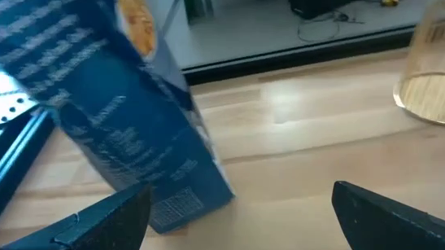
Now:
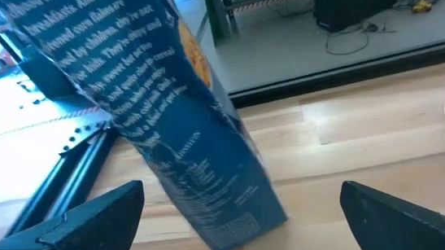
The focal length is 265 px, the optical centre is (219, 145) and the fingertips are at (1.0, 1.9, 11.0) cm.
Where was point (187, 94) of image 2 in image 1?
[109, 50]
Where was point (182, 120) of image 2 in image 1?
[102, 80]
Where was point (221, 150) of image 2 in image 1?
[151, 118]
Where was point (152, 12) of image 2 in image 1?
out of view
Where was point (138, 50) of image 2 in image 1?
out of view
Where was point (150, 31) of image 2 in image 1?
out of view
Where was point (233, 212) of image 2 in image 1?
[170, 188]
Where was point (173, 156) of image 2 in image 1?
[88, 120]
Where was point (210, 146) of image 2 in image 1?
[137, 112]
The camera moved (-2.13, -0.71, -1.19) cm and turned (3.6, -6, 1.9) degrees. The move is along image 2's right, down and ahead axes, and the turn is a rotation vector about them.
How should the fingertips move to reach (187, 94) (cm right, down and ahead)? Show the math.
Match in image 1: (109, 50)
Lens distortion: small
Corrected for the turn = (109, 50) rotated by (-3.6, 6, -1.9) degrees = (139, 75)
Disparity in x = 139 − 187 = -48 px
Pixels from centre = 139 − 219 = -80 px
Depth = (focal length × move right − pixels from centre × move ahead) / disparity = (265 × (-2.13) − (-80) × (-1.19)) / (-48) = (-564.45 − 95.2) / (-48) = -659.65 / (-48) = 13.7 cm
Right of the camera = (x − centre x) × depth / focal length = (187 − 219) × 13.7 / 265 = -1.7 cm
Down from the camera = (y − centre y) × depth / focal length = (94 − 145) × 13.7 / 265 = -2.6 cm
Offset = (right, down, depth) − fingertips = (-1.7, -2.6, 13.7) − (1.0, 1.9, 11.0) = (-2.7, -4.5, 2.7) cm
Is that point where the fingertips would close? no
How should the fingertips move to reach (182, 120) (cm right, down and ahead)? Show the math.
Match in image 1: (102, 80)
Lens distortion: small
Corrected for the turn = (102, 80) rotated by (-3.6, 6, -1.9) degrees = (133, 103)
Disparity in x = 133 − 182 = -49 px
Pixels from centre = 133 − 219 = -86 px
Depth = (focal length × move right − pixels from centre × move ahead) / disparity = (265 × (-2.13) − (-86) × (-1.19)) / (-49) = (-564.45 − 102.34) / (-49) = -666.79 / (-49) = 13.6 cm
Right of the camera = (x − centre x) × depth / focal length = (182 − 219) × 13.6 / 265 = -1.9 cm
Down from the camera = (y − centre y) × depth / focal length = (120 − 145) × 13.6 / 265 = -1.3 cm
Offset = (right, down, depth) − fingertips = (-1.9, -1.3, 13.6) − (1.0, 1.9, 11.0) = (-2.9, -3.2, 2.6) cm
Is that point where the fingertips would close? no
